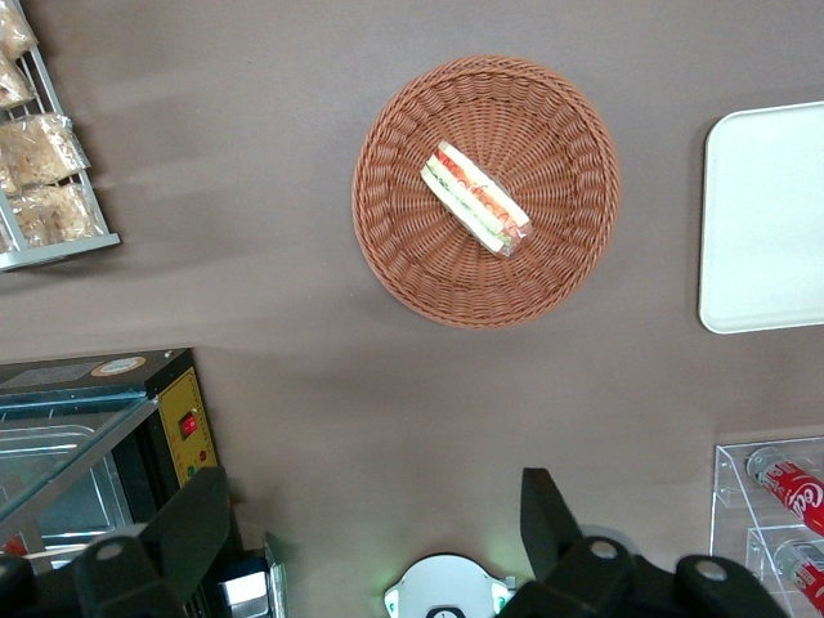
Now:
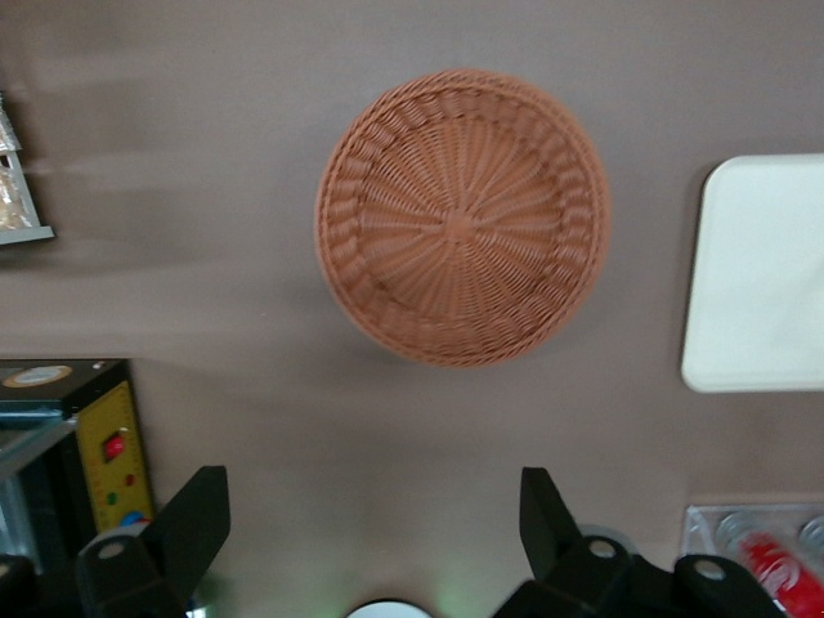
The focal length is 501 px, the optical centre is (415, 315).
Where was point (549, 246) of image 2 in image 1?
[565, 210]
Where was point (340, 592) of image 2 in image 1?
[397, 549]
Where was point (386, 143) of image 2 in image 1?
[410, 130]
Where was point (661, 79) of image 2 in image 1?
[658, 46]
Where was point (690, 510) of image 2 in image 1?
[719, 449]
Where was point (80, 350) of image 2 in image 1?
[150, 343]
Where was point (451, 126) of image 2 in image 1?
[467, 109]
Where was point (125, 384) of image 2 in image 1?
[192, 370]
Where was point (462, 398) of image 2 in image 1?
[497, 359]
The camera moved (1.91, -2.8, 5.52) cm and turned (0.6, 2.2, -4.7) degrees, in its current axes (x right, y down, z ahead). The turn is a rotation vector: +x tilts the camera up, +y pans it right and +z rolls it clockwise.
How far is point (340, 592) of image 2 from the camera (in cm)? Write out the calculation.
Match in image 1: (397, 549)
Lens distortion: small
Without the rotation = (397, 549) rotated by (-0.6, -2.2, 4.7) degrees = (358, 553)
Parallax in y = 553 - 592 = -39 px
Pixels from centre = 553 - 315 = 238 px
Depth = (focal length · move down - pixels from centre · move ahead) / parallax = (501 · (-2.8) - 238 · 5.52) / (-39) = (-1402.8 - 1313.76) / (-39) = -2716.56 / (-39) = 69.7 cm
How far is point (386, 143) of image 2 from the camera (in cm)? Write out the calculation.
Match in image 1: (410, 130)
Lens distortion: small
Without the rotation = (410, 130) rotated by (-0.6, -2.2, 4.7) degrees = (406, 135)
Parallax in x = 406 - 386 = 20 px
Pixels from centre = 406 - 415 = -9 px
Depth = (focal length · move right - pixels from centre · move ahead) / parallax = (501 · 1.91 - (-9) · 5.52) / 20 = (956.91 - (-49.68)) / 20 = 1006.59 / 20 = 50.3 cm
